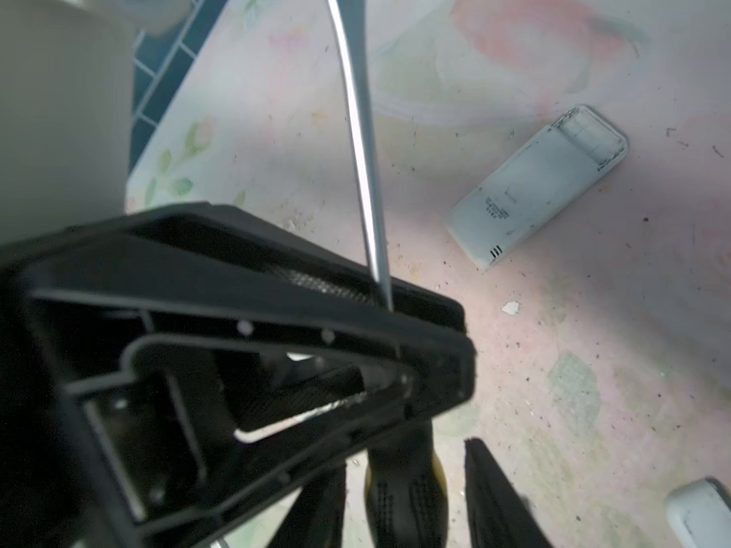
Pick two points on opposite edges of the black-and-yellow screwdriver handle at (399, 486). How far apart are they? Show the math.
Real size ≈ 2.2 cm
Edge pixels: (365, 489), (445, 484)
Apparent size = √((445 - 365)² + (489 - 484)²) = 80 px
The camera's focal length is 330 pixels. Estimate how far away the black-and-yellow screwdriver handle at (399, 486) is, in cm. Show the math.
Distance from the camera = focal length · real size / apparent size = 330 · 2.2 / 80 = 9.1 cm
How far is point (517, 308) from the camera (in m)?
0.251
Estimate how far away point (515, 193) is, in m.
0.253
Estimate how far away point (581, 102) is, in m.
0.266
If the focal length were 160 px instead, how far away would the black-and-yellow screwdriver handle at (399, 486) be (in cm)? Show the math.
Distance from the camera = focal length · real size / apparent size = 160 · 2.2 / 80 = 4.4 cm
